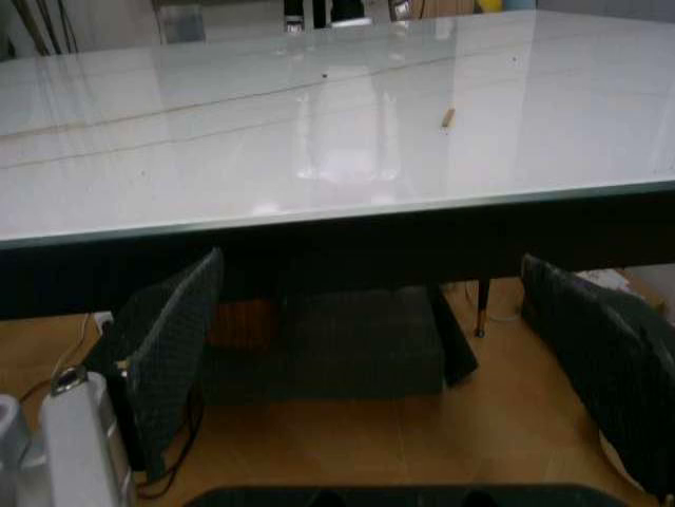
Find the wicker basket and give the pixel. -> wicker basket not found
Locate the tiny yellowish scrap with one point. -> (447, 118)
